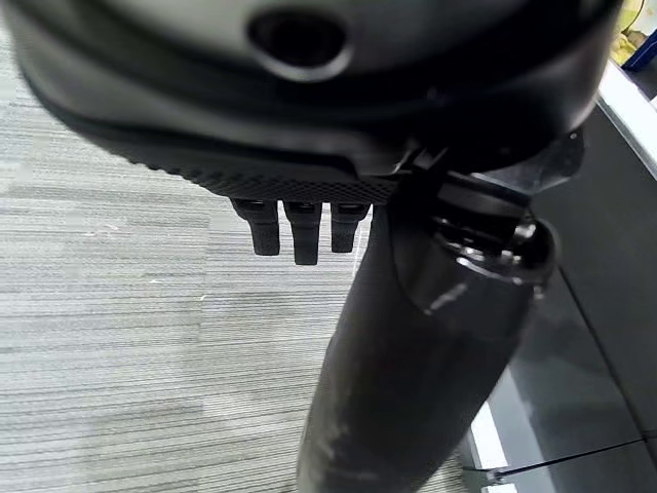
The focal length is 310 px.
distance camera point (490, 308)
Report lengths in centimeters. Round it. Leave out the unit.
6

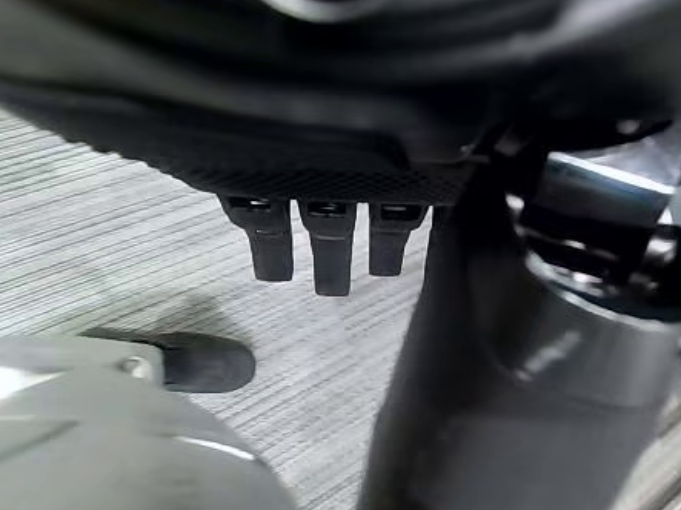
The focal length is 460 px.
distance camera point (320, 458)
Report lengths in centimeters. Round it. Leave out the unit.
65

